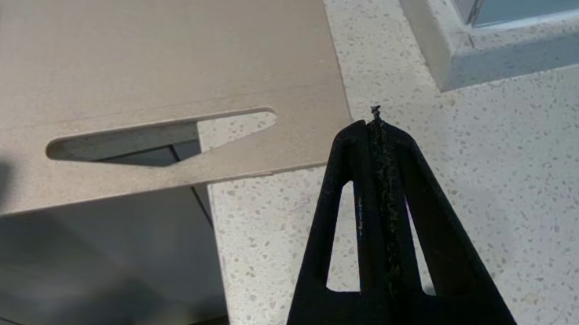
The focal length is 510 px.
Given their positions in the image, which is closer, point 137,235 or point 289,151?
point 289,151

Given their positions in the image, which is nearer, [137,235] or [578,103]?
[578,103]

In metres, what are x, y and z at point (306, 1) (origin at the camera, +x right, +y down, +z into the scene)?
(0.014, -0.128, 0.401)

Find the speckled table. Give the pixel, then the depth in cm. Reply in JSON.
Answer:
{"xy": [528, 226], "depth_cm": 31.4}

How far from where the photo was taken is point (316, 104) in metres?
0.357

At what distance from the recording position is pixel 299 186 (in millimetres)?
333

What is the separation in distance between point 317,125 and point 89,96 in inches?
6.42

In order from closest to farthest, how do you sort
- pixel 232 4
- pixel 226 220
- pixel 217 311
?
pixel 226 220
pixel 232 4
pixel 217 311

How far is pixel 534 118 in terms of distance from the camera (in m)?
0.351

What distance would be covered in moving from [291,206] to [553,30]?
21.5 cm

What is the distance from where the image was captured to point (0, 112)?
1.195 feet

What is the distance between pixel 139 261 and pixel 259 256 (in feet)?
1.260

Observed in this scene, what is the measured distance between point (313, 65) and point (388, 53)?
0.192ft

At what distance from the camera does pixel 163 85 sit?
36.9 cm

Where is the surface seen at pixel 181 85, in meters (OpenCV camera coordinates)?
(-0.076, -0.055, 0.369)

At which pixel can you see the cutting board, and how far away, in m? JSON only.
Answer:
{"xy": [149, 28], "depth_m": 0.393}

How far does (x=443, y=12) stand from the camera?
334 mm

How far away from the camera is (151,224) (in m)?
0.553

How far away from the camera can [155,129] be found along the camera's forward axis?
1.174ft
